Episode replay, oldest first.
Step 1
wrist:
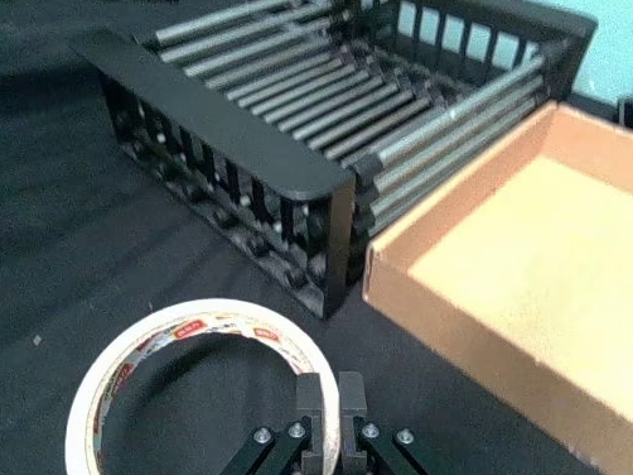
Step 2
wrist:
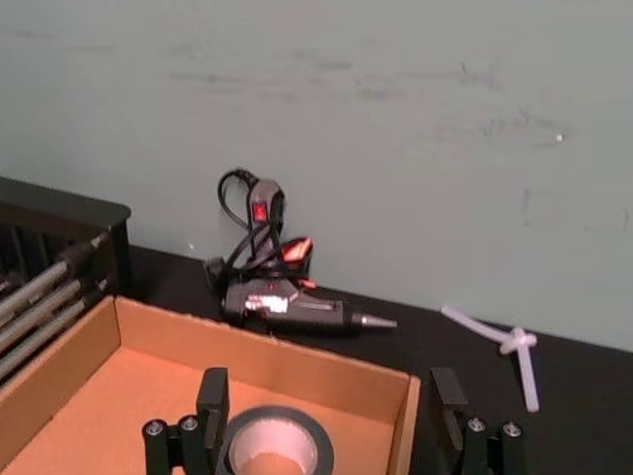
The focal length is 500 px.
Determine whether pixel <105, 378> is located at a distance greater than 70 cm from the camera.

No

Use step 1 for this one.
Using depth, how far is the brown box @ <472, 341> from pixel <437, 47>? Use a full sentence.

The segment joining the brown box @ <472, 341> and pixel <437, 47> has a length of 27.4 cm.

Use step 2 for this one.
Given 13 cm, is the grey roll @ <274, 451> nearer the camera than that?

No

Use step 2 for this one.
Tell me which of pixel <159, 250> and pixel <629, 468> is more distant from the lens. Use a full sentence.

Of pixel <159, 250> and pixel <629, 468>, the one with the larger depth is pixel <159, 250>.

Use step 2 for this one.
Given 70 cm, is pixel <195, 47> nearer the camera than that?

Yes

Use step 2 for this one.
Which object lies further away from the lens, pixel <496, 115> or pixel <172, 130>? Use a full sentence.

Comparing pixel <172, 130> and pixel <496, 115>, the more distant object is pixel <172, 130>.

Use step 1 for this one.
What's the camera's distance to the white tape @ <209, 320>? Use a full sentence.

The white tape @ <209, 320> appears at a camera distance of 20.0 cm.

